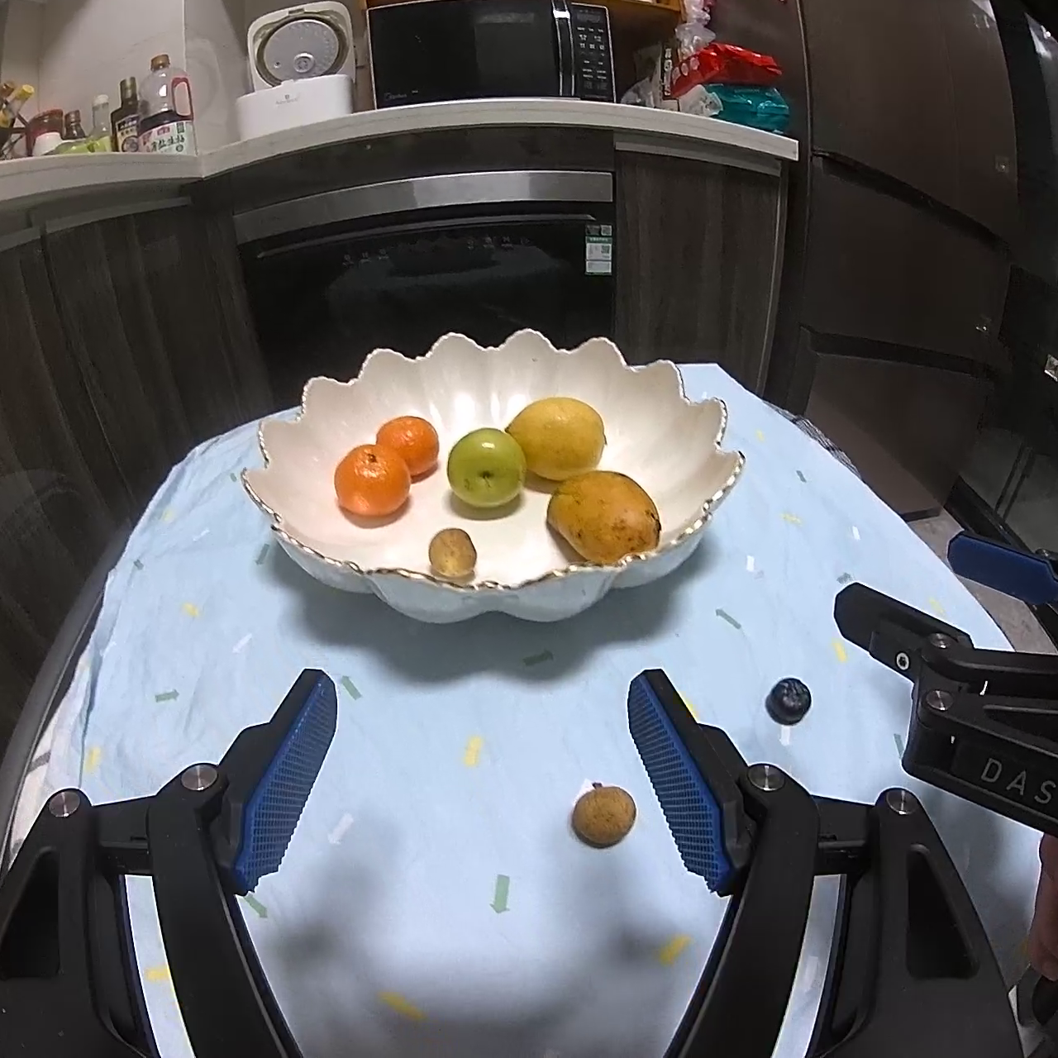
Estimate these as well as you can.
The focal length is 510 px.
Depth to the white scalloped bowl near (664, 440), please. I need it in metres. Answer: That's 0.320 metres.
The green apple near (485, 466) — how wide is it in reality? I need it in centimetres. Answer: Somewhere near 4.6 centimetres.
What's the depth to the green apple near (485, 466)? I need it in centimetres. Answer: 29.0 centimetres or so.
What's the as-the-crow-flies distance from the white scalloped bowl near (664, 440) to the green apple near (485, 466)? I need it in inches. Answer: The distance is about 4.9 inches.
